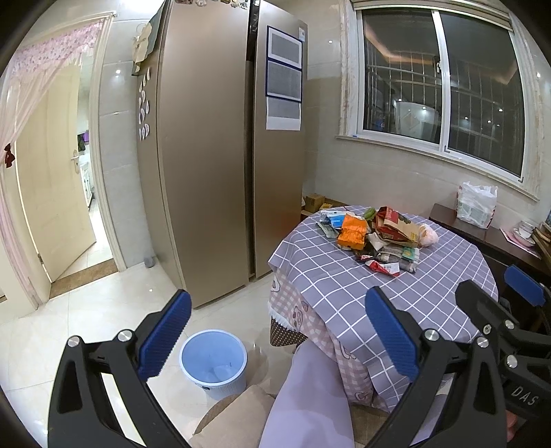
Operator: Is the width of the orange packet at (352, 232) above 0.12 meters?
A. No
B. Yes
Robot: A.
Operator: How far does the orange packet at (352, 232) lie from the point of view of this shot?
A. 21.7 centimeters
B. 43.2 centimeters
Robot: B.
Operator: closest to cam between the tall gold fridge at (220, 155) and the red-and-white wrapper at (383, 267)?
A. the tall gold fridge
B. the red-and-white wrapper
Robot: B.
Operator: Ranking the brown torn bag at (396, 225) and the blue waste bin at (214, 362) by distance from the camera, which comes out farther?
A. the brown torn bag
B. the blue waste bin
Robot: B.
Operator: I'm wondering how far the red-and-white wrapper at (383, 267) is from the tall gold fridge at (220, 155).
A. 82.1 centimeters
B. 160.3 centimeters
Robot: A.
